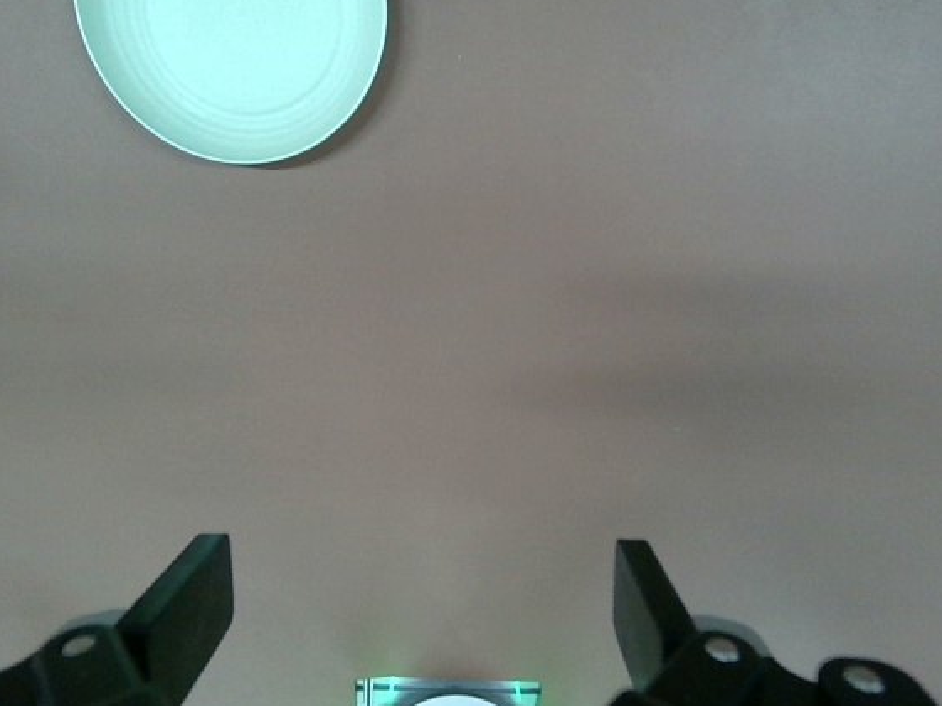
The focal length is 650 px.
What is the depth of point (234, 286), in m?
0.558
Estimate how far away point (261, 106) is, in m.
0.513
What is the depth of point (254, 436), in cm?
59.6
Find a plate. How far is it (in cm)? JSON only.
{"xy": [234, 21], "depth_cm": 49.7}
